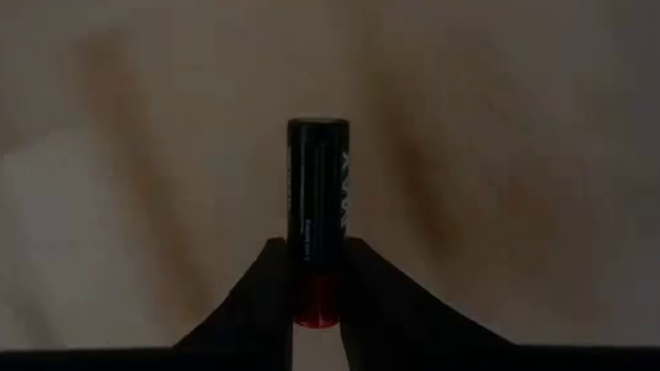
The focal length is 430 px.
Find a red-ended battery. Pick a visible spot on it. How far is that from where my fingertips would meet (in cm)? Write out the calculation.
Where the fingertips would meet: at (319, 260), depth ~ 11.0 cm
Red-ended battery: at (320, 136), depth ~ 9.0 cm
Forward = object depth - fingertip depth = 9.0 - 11.0 = -2.0 cm
Right of the fingertips ~ -0.2 cm
Down from the fingertips ~ -2.9 cm
Straight-line distance = sqrt(forward**2 + right**2 + down**2) = sqrt((-2.0)**2 + (-0.2)**2 + (-2.9)**2) = 3.5 cm
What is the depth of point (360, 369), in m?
0.083
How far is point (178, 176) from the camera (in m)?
0.142
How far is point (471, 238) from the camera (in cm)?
12.5
